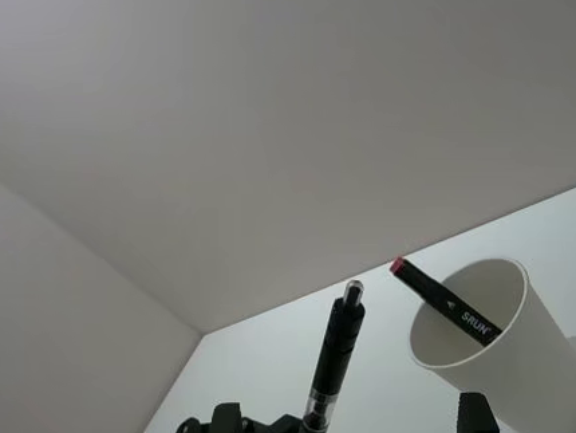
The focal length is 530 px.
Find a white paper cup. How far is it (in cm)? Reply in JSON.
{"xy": [535, 382], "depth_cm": 31.3}
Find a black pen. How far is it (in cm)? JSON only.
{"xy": [430, 291], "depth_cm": 35.8}
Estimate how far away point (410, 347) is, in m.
0.346
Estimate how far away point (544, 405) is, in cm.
32.3
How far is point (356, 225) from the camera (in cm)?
68.3
